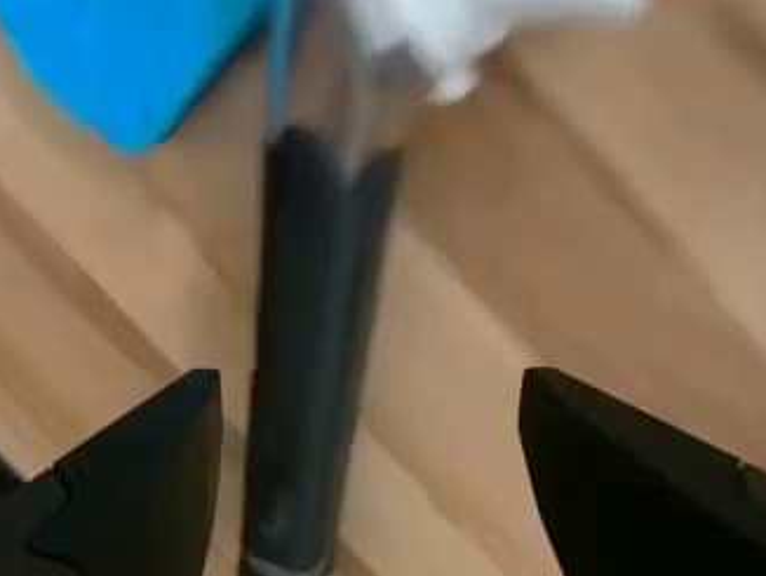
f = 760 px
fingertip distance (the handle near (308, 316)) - 79 millimeters.
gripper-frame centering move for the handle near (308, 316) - Left: 10 millimeters, then down: 21 millimeters.
